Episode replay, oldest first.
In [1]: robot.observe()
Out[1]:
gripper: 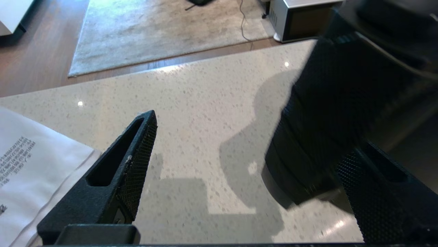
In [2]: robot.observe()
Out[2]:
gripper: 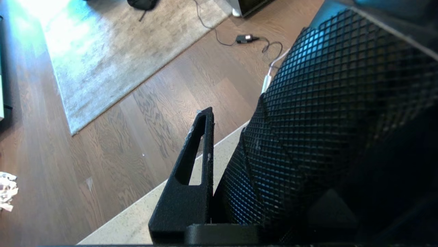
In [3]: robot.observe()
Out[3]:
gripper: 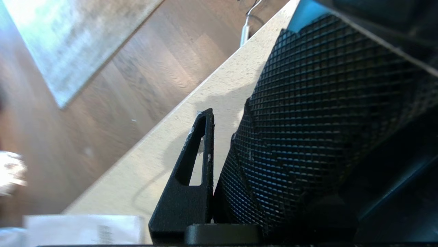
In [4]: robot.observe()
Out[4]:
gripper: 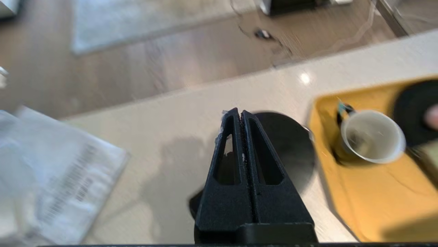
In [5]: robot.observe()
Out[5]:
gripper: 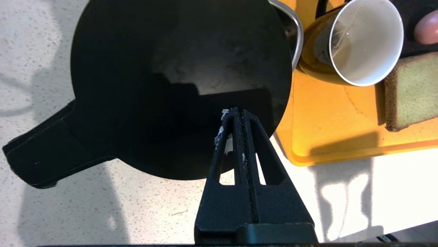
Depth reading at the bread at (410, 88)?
32 cm
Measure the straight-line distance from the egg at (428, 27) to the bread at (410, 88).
8 cm
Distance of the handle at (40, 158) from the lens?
12 cm
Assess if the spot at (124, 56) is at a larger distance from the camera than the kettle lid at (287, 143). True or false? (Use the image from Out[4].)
true
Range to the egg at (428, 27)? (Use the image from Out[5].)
30 cm
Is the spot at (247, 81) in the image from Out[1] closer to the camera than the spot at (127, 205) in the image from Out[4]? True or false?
true
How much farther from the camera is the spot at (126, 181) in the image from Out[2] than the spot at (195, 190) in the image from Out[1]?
128 cm
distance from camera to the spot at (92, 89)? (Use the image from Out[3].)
173 cm
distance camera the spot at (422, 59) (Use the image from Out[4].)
50 cm
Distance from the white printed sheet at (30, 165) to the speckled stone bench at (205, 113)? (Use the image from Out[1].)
21 cm
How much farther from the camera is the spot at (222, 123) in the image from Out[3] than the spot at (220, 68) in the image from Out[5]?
31 cm
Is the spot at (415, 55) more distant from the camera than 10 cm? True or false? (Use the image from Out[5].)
true
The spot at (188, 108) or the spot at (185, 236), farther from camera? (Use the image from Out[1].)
the spot at (188, 108)
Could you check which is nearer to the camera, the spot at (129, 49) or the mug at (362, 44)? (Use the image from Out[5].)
the spot at (129, 49)
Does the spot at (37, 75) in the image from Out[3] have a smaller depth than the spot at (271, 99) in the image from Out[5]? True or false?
false
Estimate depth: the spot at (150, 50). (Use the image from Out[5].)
11 cm
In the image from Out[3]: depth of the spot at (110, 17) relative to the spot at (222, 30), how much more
33 cm
